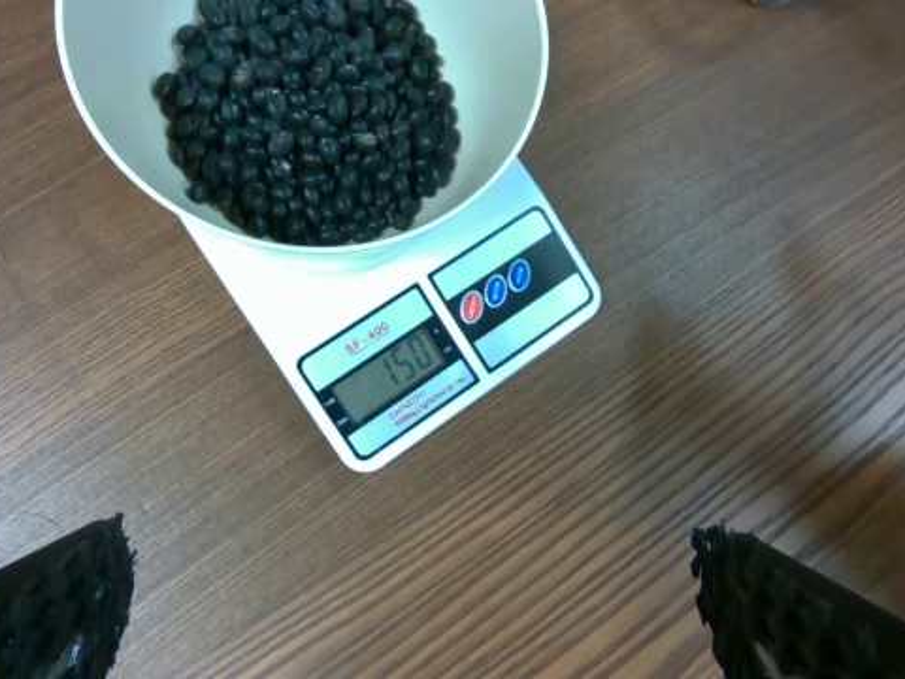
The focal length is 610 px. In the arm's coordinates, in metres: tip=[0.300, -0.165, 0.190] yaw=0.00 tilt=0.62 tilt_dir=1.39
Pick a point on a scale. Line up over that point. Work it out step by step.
Scale: at (396, 338)
Where the gripper would land: (375, 475)
Error right in the image ≈ 0.008 m
Error up in the image ≈ 0.062 m
Image right, in the arm's axes = (cos(yaw), sin(yaw)) = (cos(0.00), sin(0.00)) = (1.000, 0.000)
Image up, in the arm's axes = (-sin(yaw), cos(yaw)) = (0.000, 1.000)
Move = error right · image right + error up · image up = 0.008 · (1.000, 0.000) + 0.062 · (0.000, 1.000) = (0.008, 0.062) m
Target = tip + move = (0.300, -0.165) + (0.008, 0.062) = (0.308, -0.103) m
Distance to move = √(0.008² + 0.062²) = 0.063 m
Lined up before the move (within 0.02 m)? 0.063 ≥ 0.02, so no
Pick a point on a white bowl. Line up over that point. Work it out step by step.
White bowl: at (112, 31)
Where the gripper would land: (375, 475)
Error right in the image ≈ -0.103 m
Error up in the image ≈ 0.164 m
Image right, in the arm's axes = (cos(yaw), sin(yaw)) = (cos(0.00), sin(0.00)) = (1.000, 0.000)
Image up, in the arm's axes = (-sin(yaw), cos(yaw)) = (0.000, 1.000)
Move = error right · image right + error up · image up = -0.103 · (1.000, 0.000) + 0.164 · (0.000, 1.000) = (-0.103, 0.164) m
Target = tip + move = (0.300, -0.165) + (-0.103, 0.164) = (0.197, -0.001) m
Distance to move = √((-0.103)² + 0.164²) = 0.194 m
Lined up before the move (within 0.02 m)? 0.194 ≥ 0.02, so no
